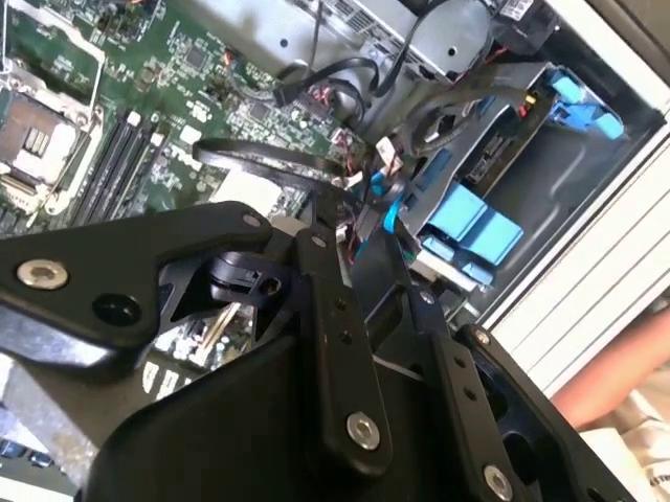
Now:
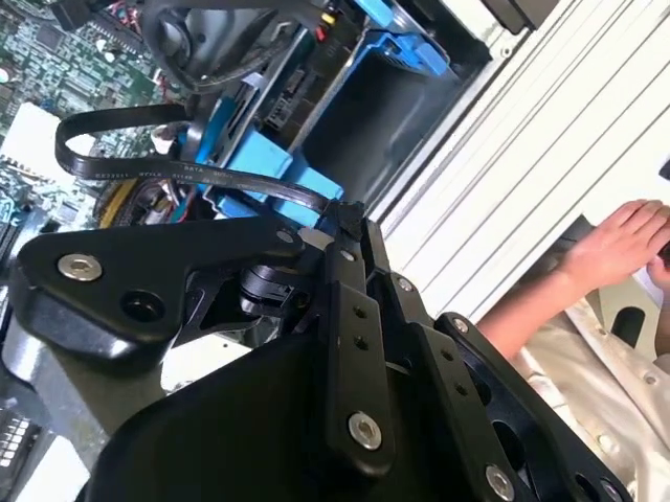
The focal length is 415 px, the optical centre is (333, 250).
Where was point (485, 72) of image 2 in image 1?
[659, 133]
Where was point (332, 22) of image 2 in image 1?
[534, 102]
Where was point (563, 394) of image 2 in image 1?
out of view
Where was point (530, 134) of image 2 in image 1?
[654, 175]
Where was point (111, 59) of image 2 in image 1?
[304, 126]
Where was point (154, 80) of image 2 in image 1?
[332, 140]
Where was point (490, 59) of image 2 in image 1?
[664, 123]
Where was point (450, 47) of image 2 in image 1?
[624, 114]
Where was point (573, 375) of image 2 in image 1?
out of view
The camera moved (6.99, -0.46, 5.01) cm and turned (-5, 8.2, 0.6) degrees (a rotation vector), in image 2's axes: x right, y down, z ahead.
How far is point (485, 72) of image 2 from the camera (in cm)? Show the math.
In image 1: (659, 133)
Lens distortion: small
Without the rotation = (659, 133) rotated by (5, -8.2, -0.6) degrees = (578, 103)
Parallax in x = 578 − 485 = 93 px
Pixels from centre = 578 − 333 = 245 px
Depth = (focal length × move right − pixels from centre × move ahead) / parallax = (415 × 6.99 − 245 × 5.01) / 93 = (2900.85 − 1227.45) / 93 = 1673.4 / 93 = 18.0 cm
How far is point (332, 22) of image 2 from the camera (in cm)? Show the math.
In image 1: (534, 102)
Lens distortion: small
Without the rotation = (534, 102) rotated by (5, -8.2, -0.6) degrees = (469, 68)
Parallax in x = 469 − 332 = 137 px
Pixels from centre = 469 − 333 = 136 px
Depth = (focal length × move right − pixels from centre × move ahead) / parallax = (415 × 6.99 − 136 × 5.01) / 137 = (2900.85 − 681.36) / 137 = 2219.49 / 137 = 16.2 cm
